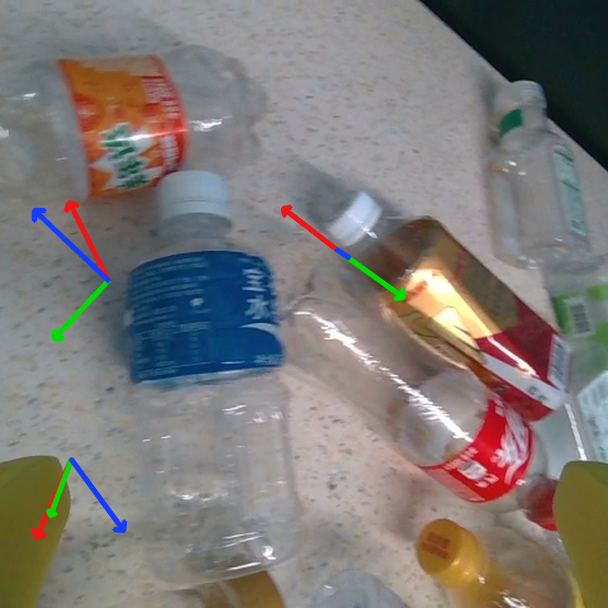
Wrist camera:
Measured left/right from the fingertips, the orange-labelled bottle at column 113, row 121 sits 7.6 centimeters left.
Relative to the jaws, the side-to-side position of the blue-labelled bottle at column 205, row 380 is 3.9 centimeters left.
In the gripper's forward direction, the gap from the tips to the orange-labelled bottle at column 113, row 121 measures 12.9 centimeters.
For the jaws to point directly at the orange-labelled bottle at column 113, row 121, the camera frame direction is up.
